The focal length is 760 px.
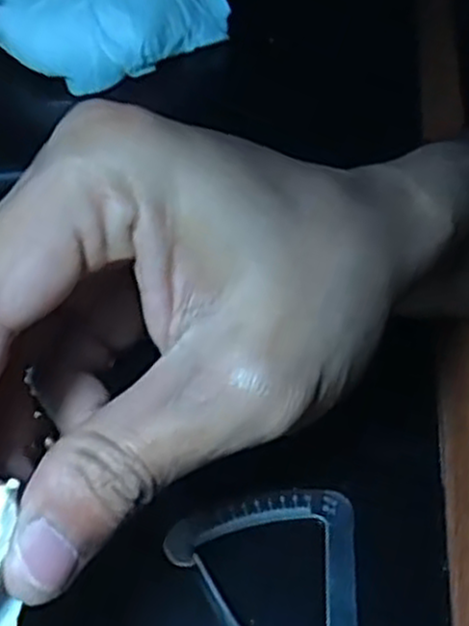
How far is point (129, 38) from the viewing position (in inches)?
15.61

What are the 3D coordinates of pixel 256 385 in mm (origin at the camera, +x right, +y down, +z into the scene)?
(5, 15, 159)

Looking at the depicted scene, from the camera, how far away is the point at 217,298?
16.7cm

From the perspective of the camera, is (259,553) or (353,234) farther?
(259,553)

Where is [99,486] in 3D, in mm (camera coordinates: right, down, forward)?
(-27, 35, 161)

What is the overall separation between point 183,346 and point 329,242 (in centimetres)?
4.1

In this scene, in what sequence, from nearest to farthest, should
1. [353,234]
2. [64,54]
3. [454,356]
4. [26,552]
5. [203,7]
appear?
[26,552]
[353,234]
[454,356]
[64,54]
[203,7]

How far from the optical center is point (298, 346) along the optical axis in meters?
0.163

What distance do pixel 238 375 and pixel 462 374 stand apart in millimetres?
161

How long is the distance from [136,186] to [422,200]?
0.086 m

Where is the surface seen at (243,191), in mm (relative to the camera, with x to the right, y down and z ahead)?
(2, -27, 167)

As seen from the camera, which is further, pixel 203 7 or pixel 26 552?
pixel 203 7

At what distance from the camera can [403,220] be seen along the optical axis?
194 mm

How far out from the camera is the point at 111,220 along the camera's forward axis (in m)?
0.158

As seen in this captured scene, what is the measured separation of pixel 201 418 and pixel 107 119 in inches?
2.57

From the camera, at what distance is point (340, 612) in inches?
9.53

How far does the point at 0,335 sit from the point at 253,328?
0.050 meters

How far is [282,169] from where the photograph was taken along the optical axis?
0.586 feet

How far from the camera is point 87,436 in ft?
0.539

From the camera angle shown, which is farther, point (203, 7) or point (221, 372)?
point (203, 7)

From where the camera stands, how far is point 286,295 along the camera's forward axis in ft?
0.539

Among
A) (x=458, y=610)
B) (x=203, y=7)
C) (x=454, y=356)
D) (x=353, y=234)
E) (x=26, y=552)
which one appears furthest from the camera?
(x=203, y=7)

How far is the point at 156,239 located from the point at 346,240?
0.045 meters
